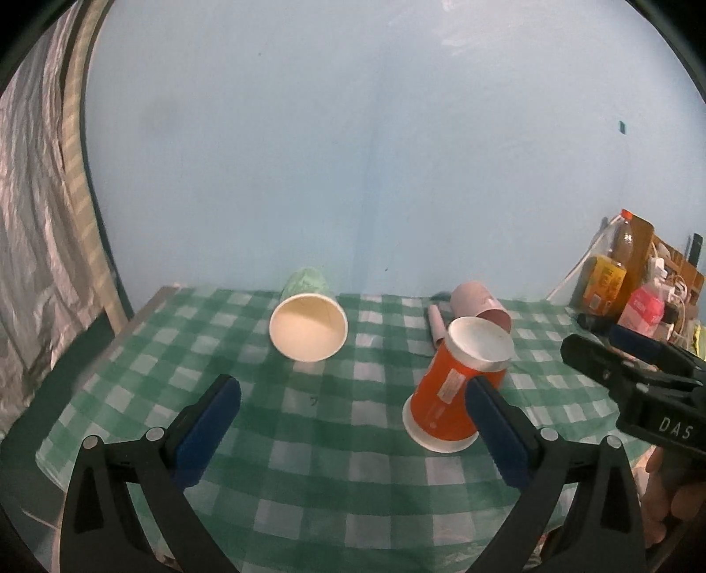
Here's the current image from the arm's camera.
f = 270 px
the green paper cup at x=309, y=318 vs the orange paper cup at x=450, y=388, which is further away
The green paper cup sits farther back.

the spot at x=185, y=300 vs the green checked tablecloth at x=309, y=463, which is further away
The spot at x=185, y=300 sits farther back.

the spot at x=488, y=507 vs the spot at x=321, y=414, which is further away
The spot at x=321, y=414 sits farther back.

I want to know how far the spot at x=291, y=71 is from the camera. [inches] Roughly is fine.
Depth: 11 inches.

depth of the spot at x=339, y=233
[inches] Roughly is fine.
I'd estimate 16 inches.

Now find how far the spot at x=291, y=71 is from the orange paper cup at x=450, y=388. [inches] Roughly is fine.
Somewhere around 17 inches.

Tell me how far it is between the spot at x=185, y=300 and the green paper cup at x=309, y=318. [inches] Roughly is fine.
approx 9 inches

